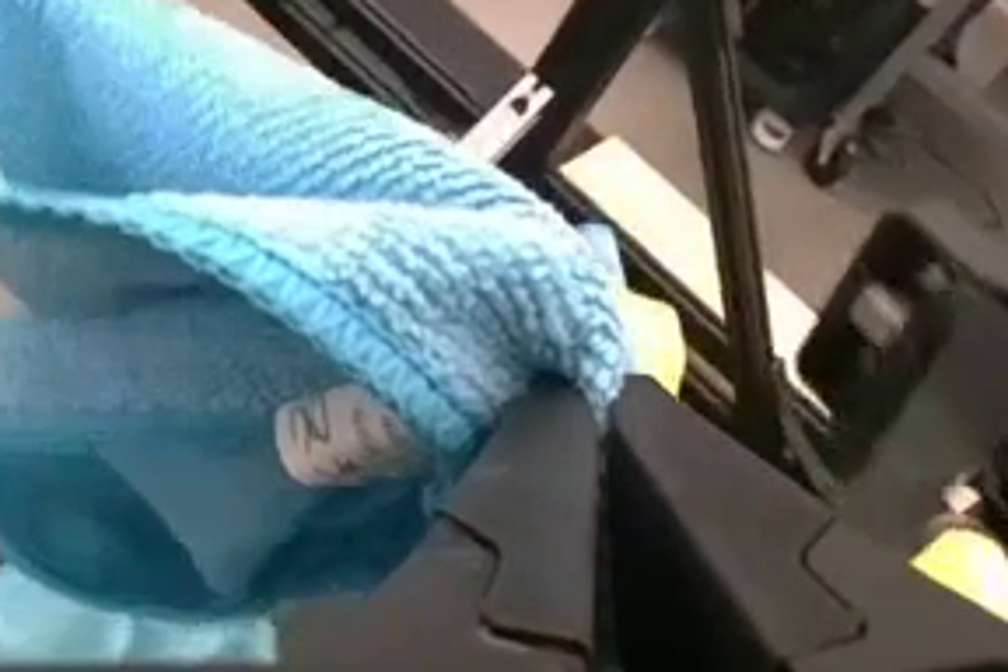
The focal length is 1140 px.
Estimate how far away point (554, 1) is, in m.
2.614
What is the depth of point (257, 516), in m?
0.131
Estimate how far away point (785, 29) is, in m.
2.805
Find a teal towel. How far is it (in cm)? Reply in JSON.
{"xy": [239, 341], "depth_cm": 12.4}
